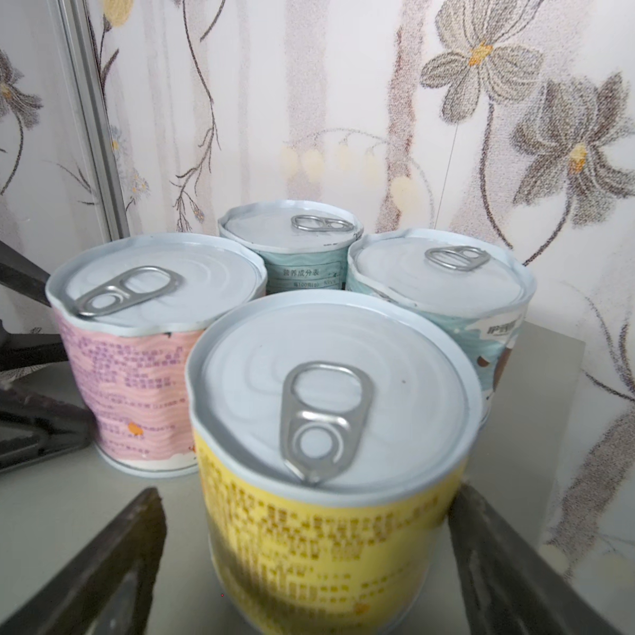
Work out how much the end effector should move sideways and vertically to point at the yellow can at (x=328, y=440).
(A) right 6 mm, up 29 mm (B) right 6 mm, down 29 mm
(A)
